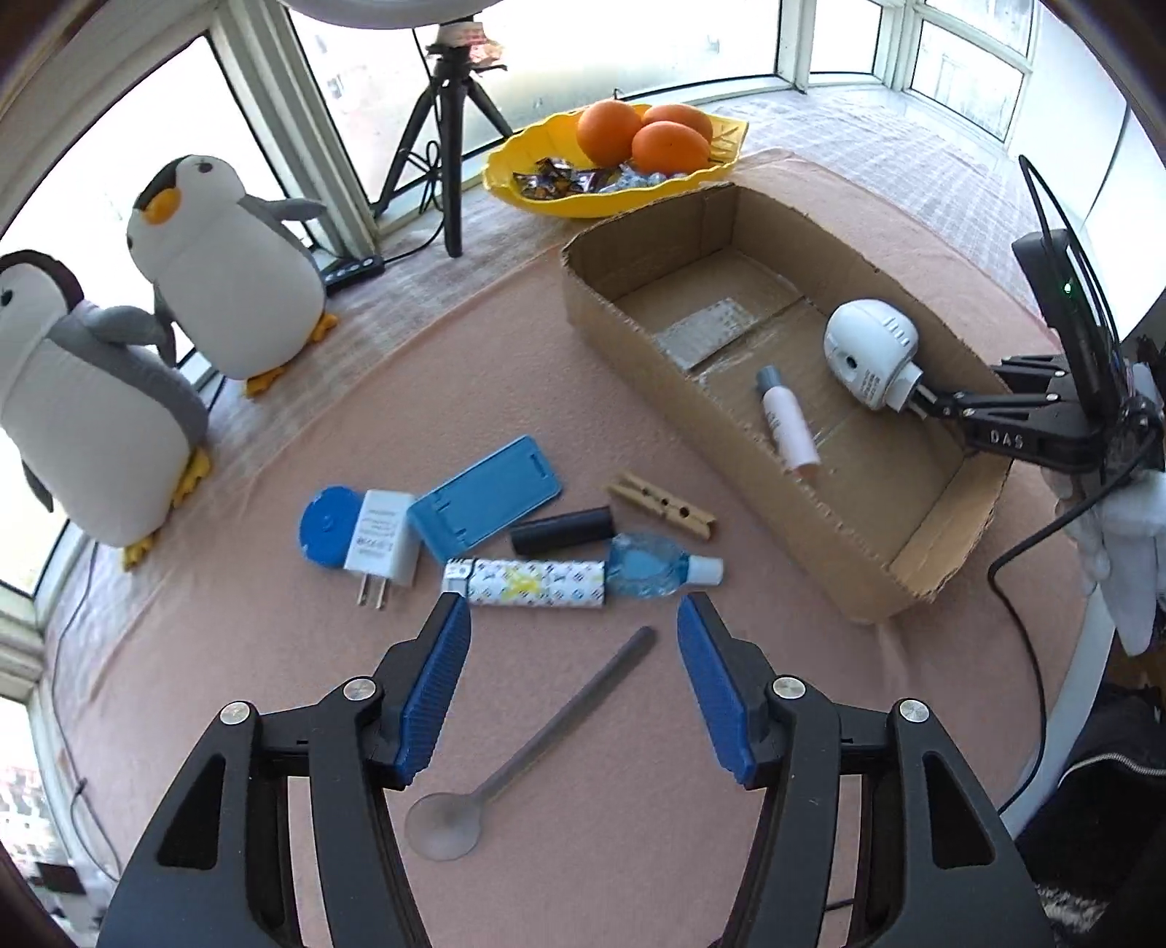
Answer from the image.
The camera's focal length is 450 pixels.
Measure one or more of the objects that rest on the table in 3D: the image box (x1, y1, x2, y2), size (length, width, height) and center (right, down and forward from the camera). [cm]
- blue plastic case: [408, 435, 562, 563]; [7.7, 3.2, 2.0]; [-5.1, 1.5, 23.1] cm

